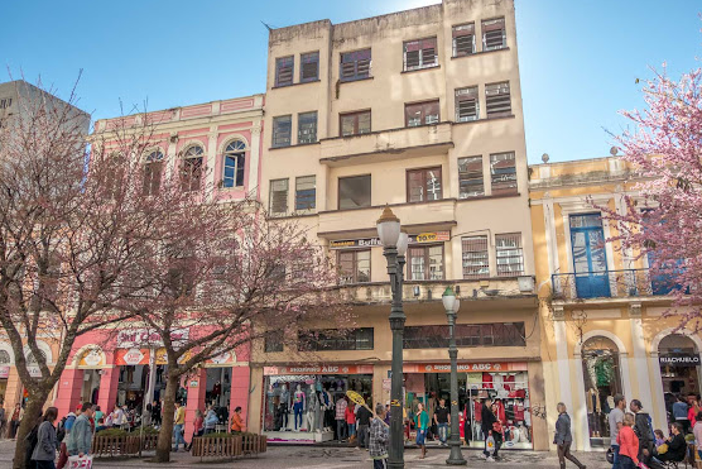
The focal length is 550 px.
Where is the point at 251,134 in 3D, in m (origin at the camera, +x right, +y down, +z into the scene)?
(-4.95, -4.99, 27.89)

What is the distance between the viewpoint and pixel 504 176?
2345 centimetres

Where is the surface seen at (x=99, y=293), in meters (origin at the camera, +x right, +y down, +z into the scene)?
(-5.76, 1.36, 12.72)

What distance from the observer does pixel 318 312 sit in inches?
801

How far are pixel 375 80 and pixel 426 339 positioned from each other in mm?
12626

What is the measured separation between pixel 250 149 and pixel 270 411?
12524mm

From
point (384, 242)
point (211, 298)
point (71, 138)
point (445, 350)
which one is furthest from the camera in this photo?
point (445, 350)

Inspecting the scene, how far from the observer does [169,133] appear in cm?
2868

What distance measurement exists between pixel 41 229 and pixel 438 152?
54.4 ft

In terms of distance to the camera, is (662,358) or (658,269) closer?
(658,269)

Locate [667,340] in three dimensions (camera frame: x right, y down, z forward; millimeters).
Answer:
(11737, 3933, 20201)

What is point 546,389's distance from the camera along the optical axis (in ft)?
67.9

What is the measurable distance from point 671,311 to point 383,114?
14584 millimetres

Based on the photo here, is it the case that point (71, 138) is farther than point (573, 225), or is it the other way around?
point (573, 225)

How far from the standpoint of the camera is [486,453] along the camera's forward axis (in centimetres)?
1682

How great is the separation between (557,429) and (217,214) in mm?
11527

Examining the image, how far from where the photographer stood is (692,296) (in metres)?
16.1

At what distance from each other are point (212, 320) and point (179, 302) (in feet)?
21.2

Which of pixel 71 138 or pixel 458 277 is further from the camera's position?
pixel 458 277

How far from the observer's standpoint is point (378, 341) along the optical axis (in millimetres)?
23213

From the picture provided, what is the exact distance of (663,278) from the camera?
19.9m

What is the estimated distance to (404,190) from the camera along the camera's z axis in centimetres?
2490

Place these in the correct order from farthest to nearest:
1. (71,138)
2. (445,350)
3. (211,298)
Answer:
(445,350), (211,298), (71,138)
